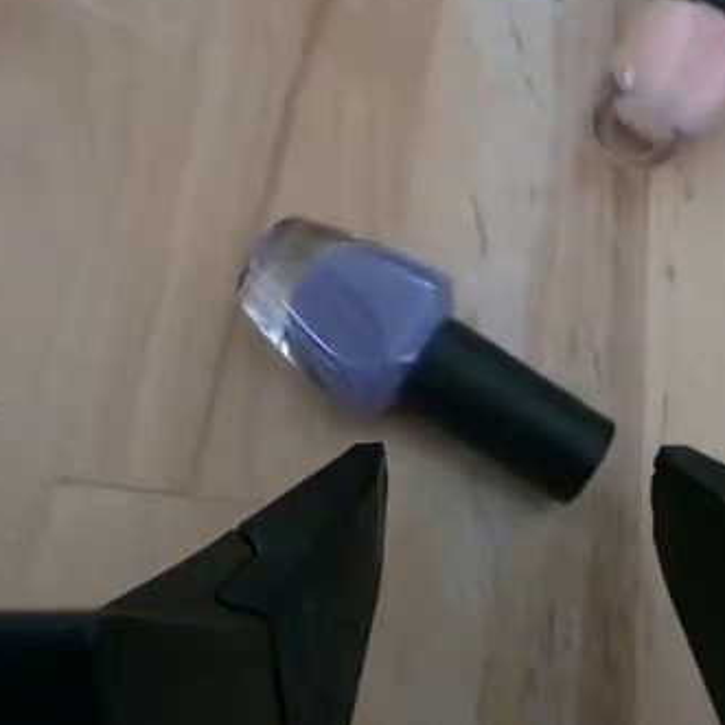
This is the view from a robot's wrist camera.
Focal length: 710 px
(1) Which sideways nudge to the pale pink nail polish bottle located at [684, 58] is the risky one with the purple nail polish bottle located at [347, 303] nearby, right or left from the camera's view?
Solution: left
(2) In image terms, which way, left or right, should the gripper shift to go from the black cap located at [474, 388] over to the purple nail polish bottle located at [347, 303]?
Solution: left
(3) Which half of the photo would a careless crop have to discard to lose the pale pink nail polish bottle located at [684, 58], right or left?
Solution: right
(4) In standard image coordinates, where y grows downward, which of the black cap located at [474, 388] or the pale pink nail polish bottle located at [684, 58] has the smaller y value?
Solution: the pale pink nail polish bottle
